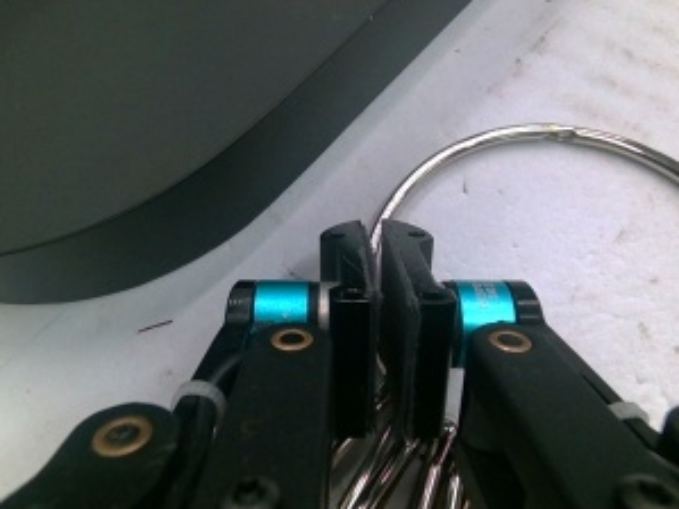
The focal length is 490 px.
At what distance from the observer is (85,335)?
0.372 feet

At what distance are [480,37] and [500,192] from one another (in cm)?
4.9

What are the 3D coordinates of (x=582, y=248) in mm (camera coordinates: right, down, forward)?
(56, -1, 115)

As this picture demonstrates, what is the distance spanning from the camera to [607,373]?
10.5cm

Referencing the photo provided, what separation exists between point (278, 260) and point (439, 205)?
0.041 m

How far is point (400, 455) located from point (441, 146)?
0.076 meters

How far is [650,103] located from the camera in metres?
0.129

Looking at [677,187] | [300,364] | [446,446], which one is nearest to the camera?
[300,364]

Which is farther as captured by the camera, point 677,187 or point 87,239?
point 677,187

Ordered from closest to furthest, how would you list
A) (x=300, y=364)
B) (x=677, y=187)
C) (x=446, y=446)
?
1. (x=300, y=364)
2. (x=446, y=446)
3. (x=677, y=187)

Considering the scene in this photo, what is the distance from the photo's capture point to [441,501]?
0.300ft

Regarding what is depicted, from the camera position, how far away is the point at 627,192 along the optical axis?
12.0cm

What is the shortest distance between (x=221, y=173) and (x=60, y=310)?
0.055m

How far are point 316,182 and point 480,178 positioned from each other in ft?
0.134

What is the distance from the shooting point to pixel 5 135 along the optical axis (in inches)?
5.31

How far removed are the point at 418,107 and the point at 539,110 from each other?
31 mm

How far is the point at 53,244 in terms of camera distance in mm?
91

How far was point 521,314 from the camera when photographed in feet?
0.261

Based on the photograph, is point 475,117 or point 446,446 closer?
point 446,446

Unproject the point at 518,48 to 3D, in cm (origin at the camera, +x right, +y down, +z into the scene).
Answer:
(5.0, -5.7, 13.8)

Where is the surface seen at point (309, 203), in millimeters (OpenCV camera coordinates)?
(-7, -13, 123)

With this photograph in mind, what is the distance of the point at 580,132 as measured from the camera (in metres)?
0.127

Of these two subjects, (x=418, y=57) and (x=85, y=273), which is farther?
(x=418, y=57)
